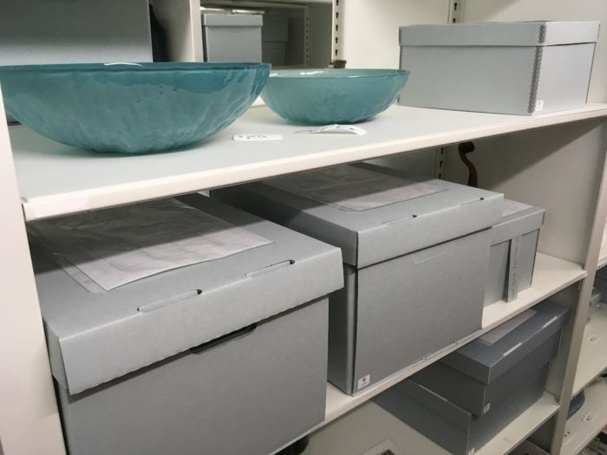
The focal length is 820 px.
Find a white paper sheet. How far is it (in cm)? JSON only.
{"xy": [140, 241], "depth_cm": 100.9}
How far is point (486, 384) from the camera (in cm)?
144.4
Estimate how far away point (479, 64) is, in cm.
133.3
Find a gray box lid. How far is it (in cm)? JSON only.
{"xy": [178, 302], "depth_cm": 87.9}
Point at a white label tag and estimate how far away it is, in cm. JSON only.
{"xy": [335, 130], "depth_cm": 110.0}
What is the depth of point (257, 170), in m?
0.911
